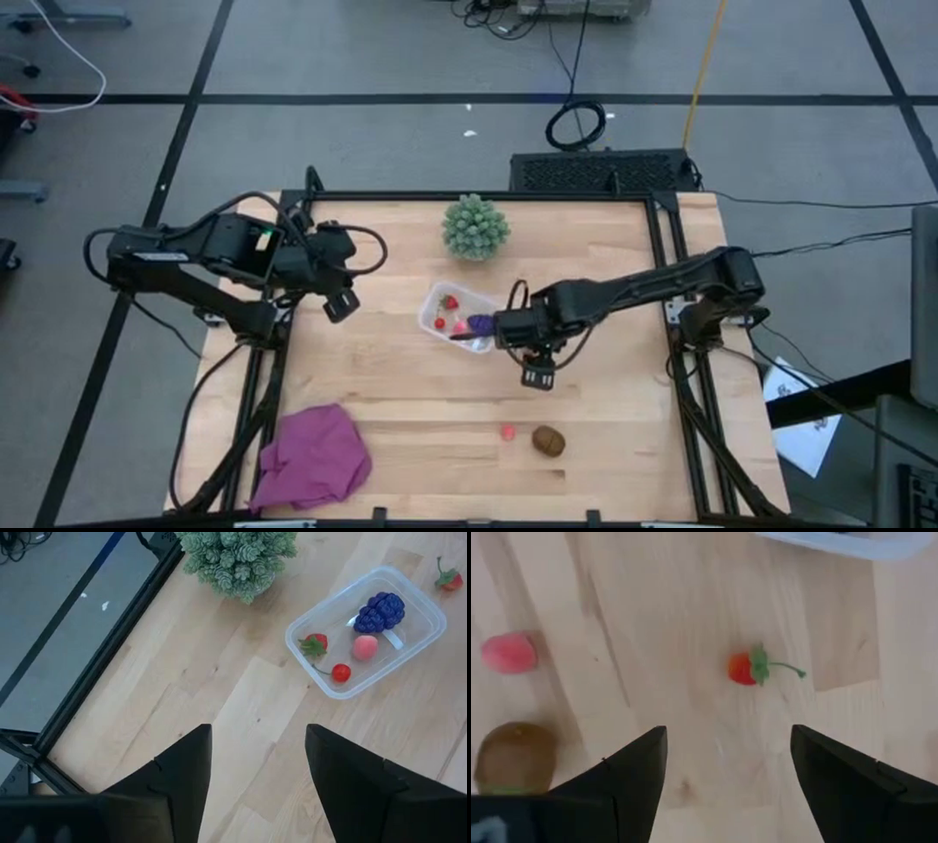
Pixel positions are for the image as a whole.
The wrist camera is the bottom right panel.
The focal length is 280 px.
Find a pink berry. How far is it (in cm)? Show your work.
Position in the image: (508, 651)
Opposite edges: (504, 634), (514, 673)
Size in the image = sqrt((514 - 504)**2 + (673 - 634)**2) = 40 px
Physical size ~ 2.8 cm
Depth = focal length * physical size / size in the image = 280 * 2.8 / 40 = 19.6 cm
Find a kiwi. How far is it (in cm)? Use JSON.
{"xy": [514, 757], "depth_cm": 19.1}
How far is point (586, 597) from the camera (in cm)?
19.8
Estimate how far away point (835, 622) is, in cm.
19.6
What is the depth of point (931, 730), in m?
0.22
